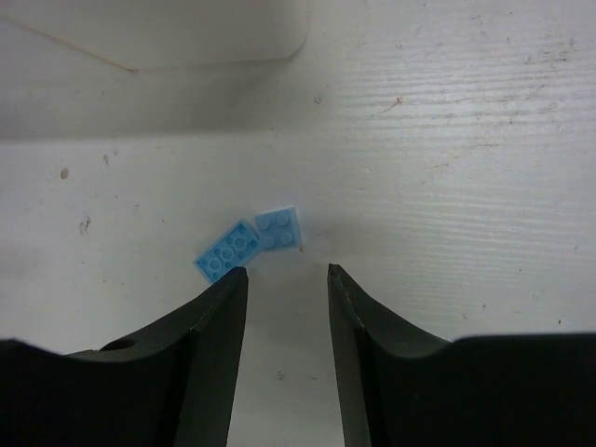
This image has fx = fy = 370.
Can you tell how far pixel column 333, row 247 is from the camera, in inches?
6.3 in.
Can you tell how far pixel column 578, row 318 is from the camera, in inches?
5.7 in.
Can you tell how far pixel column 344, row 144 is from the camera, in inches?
6.1 in.
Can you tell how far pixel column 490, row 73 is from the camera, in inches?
5.6 in.
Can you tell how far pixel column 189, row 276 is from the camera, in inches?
6.9 in.
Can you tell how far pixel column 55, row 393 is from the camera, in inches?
1.5 in.
